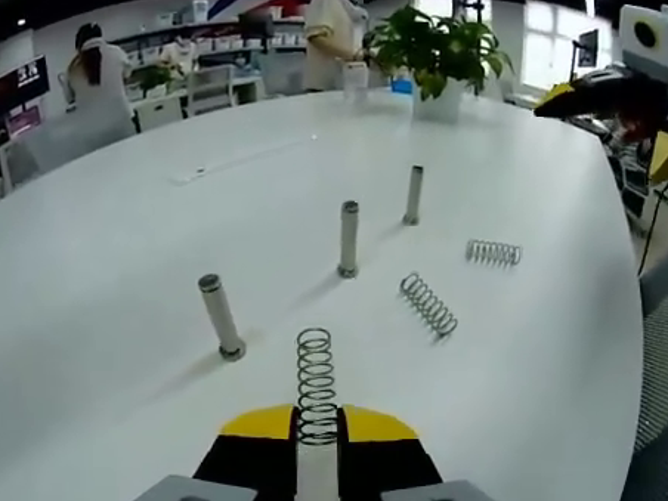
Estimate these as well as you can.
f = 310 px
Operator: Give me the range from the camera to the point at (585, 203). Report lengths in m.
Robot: about 0.38m
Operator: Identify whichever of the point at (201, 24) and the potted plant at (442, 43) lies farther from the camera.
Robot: the point at (201, 24)
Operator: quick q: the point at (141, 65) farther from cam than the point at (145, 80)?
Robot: yes
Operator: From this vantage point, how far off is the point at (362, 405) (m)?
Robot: about 0.15m
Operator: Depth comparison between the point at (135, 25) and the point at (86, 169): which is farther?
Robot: the point at (135, 25)
